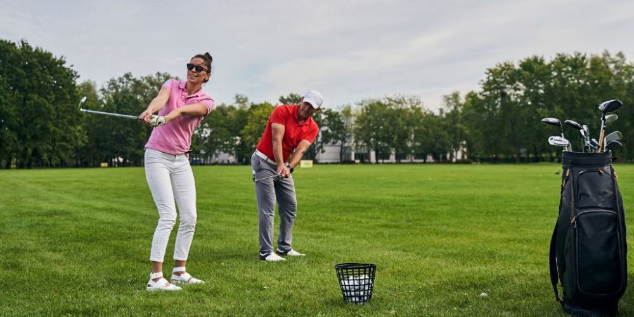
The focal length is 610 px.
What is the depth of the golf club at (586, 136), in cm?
530.1
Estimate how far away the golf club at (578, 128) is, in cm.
538.3
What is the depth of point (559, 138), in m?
5.57
